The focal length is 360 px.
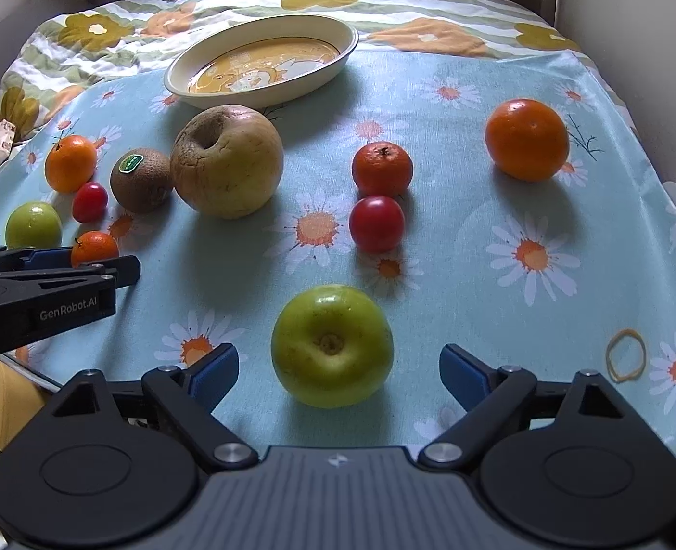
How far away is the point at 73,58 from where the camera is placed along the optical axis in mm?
795

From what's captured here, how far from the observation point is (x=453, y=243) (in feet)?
0.663

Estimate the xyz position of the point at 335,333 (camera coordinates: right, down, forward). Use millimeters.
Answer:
(-1, 20, 124)

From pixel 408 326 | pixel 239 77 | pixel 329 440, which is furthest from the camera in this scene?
pixel 239 77

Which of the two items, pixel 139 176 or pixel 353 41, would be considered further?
pixel 353 41

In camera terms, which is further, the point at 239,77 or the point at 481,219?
the point at 239,77

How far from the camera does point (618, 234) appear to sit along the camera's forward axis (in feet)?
0.635

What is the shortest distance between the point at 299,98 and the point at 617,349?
0.309 meters

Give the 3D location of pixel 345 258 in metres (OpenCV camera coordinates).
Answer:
(0.004, -0.009, 0.203)

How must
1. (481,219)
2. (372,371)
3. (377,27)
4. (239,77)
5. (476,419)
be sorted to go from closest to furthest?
1. (476,419)
2. (372,371)
3. (481,219)
4. (239,77)
5. (377,27)

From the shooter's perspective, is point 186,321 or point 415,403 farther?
point 186,321

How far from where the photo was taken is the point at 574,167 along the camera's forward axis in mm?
227

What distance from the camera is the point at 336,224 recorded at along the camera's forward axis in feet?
0.708

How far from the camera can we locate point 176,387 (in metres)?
0.080

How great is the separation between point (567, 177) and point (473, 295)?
13.6 cm

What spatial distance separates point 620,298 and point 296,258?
0.668 feet

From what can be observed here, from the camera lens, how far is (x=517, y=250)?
0.196 meters

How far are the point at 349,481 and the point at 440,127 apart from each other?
0.266 meters

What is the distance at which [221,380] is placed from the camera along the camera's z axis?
4.47 inches

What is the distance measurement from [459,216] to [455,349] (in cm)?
11.2

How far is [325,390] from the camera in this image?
0.414 ft

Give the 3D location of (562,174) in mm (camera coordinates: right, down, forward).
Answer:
(169, -75, 224)

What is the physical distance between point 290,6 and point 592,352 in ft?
3.786
